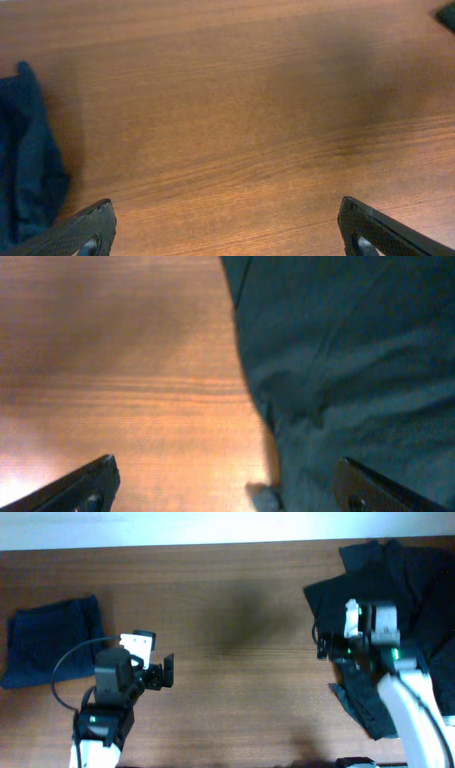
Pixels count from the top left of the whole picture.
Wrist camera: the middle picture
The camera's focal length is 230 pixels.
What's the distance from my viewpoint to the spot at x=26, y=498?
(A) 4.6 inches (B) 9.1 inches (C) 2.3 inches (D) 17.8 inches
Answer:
(C)
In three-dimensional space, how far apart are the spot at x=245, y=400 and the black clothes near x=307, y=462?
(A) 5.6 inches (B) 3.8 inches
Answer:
(B)
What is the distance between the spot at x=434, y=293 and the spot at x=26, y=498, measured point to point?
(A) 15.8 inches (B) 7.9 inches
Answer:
(A)
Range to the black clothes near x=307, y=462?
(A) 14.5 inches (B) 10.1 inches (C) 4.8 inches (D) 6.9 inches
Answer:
(B)
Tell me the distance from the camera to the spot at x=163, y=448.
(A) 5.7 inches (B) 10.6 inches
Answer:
(B)
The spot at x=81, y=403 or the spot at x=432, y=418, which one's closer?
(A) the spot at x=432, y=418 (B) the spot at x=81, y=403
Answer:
(A)
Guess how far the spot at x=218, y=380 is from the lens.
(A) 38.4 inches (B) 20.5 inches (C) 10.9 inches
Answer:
(C)
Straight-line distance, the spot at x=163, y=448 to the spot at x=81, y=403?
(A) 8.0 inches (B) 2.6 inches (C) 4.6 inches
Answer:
(C)
